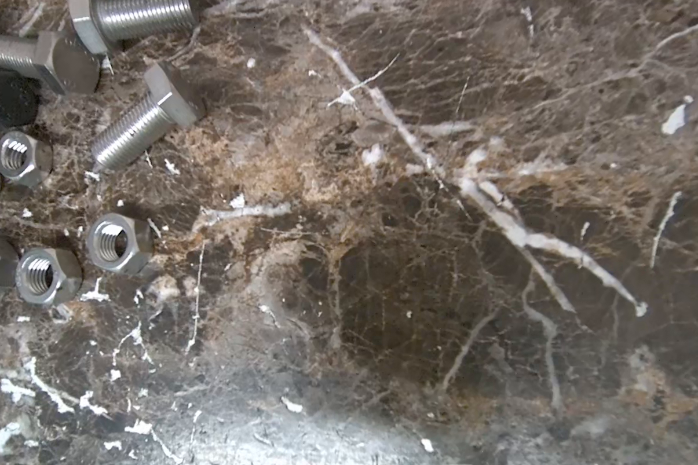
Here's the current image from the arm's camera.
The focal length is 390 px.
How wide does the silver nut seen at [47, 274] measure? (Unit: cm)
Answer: About 2.9 cm.
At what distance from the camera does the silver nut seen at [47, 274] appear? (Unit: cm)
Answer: About 19.0 cm.
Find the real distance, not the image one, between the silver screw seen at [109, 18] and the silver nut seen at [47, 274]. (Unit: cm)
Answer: About 11.3 cm.
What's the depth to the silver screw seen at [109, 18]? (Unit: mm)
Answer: About 169 mm.
